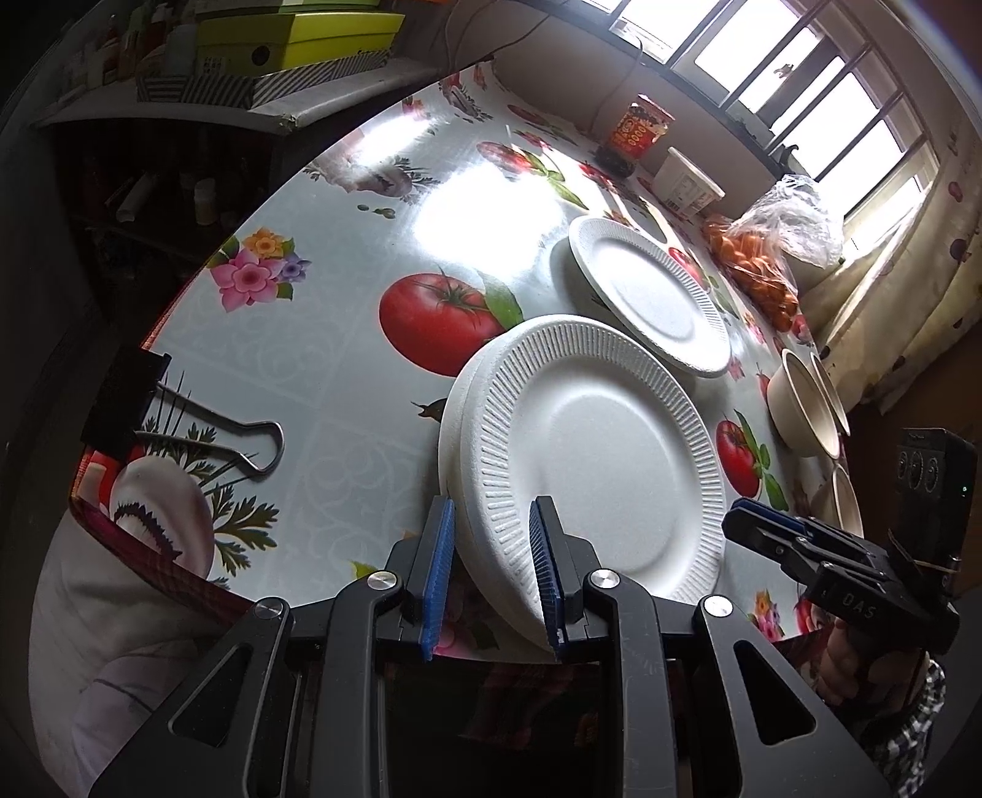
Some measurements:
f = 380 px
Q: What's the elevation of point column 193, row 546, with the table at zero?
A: 0.0 cm
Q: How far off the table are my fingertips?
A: 2.1 cm
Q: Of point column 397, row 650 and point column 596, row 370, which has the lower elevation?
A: Point column 596, row 370
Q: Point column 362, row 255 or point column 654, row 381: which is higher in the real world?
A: Point column 654, row 381
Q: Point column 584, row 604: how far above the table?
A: 7.1 cm
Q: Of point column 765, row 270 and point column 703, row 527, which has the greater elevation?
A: Point column 765, row 270
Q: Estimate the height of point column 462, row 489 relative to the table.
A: 2.3 cm
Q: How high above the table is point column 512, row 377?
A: 2.5 cm
